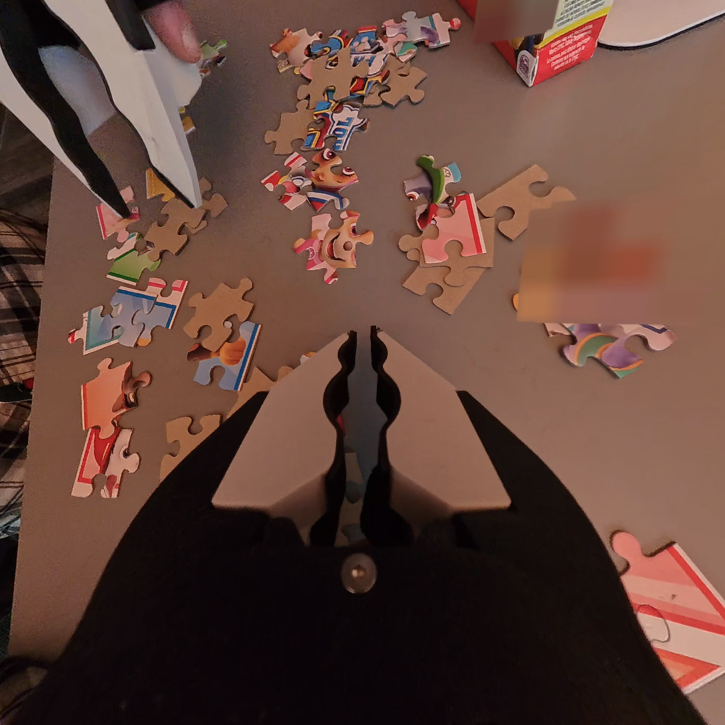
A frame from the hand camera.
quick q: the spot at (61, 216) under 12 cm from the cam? No.
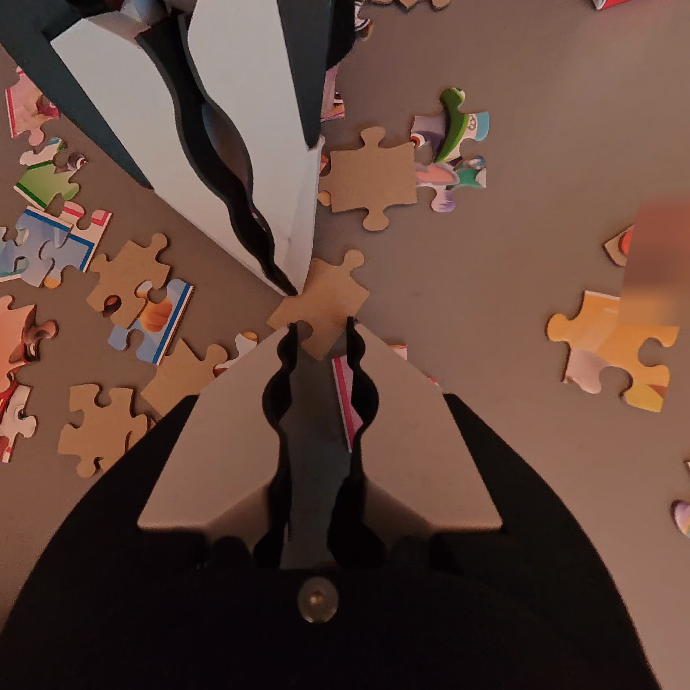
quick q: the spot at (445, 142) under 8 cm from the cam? No.
